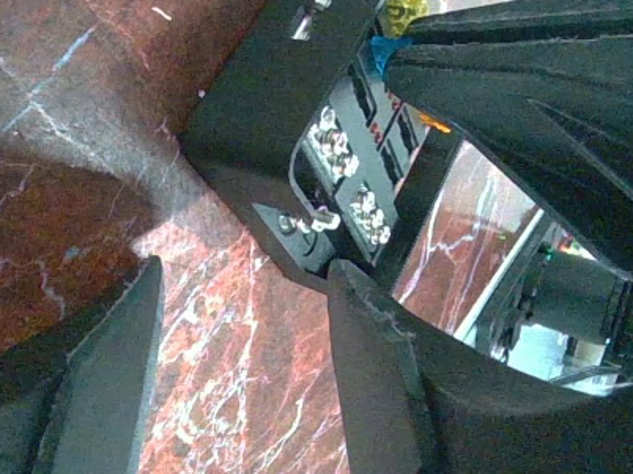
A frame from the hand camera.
**Question:** is the spot at (148, 48) further away than 20 centimetres from cam
A) No B) Yes
**Answer:** A

**Question:** Determine whether the spot at (413, 233) or the spot at (22, 468) is closer to the camera.
A) the spot at (413, 233) B) the spot at (22, 468)
**Answer:** B

**Question:** Compute the depth difference, the spot at (364, 454) minus the spot at (521, 383).
A) 5.9 centimetres B) 3.1 centimetres C) 11.5 centimetres D) 22.3 centimetres
**Answer:** B

**Question:** How far off is the spot at (632, 440) from whoever took this picture?
A) 4.2 centimetres B) 7.8 centimetres
**Answer:** A

